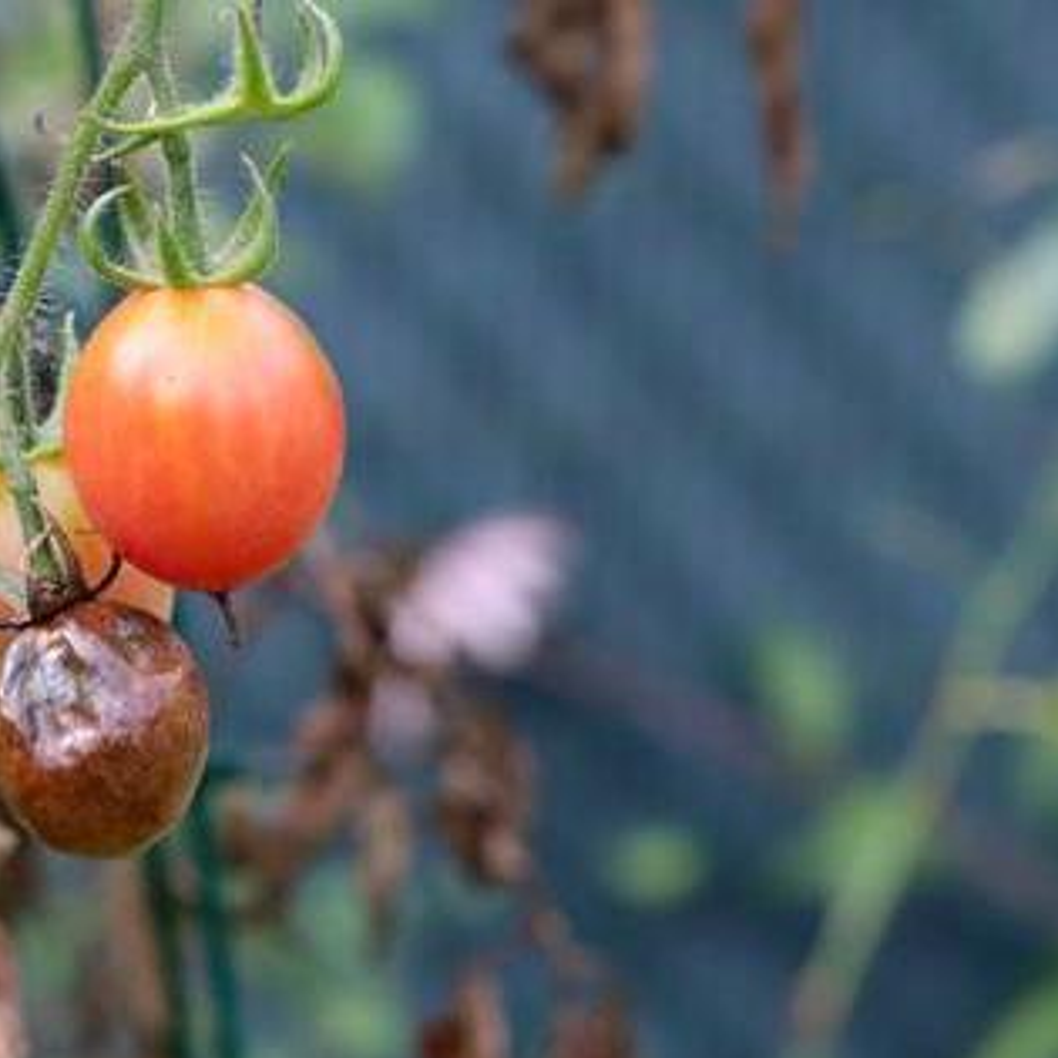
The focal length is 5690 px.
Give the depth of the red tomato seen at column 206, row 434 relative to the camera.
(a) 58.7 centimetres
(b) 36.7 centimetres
a
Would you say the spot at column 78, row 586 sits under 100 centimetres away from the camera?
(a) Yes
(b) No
a
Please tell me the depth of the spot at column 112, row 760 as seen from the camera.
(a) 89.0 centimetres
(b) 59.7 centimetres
b
